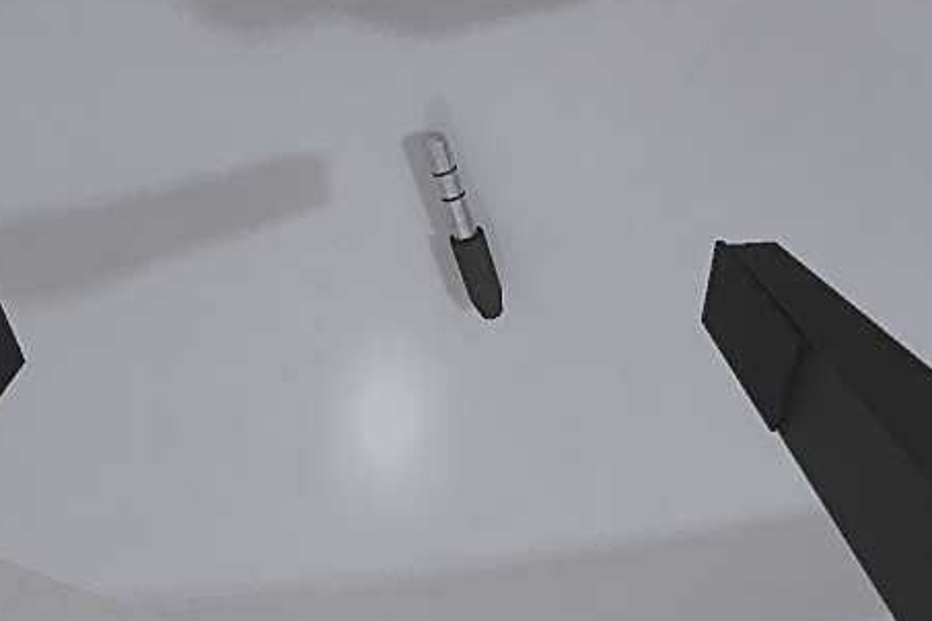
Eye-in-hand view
left or right to line up w/ the plug?
Answer: right
How far above or below the gripper's pointing line is pixel (363, 367) in the wrist camera image (cm)? Round it. Say it as you would aloud.
Answer: down eight centimetres
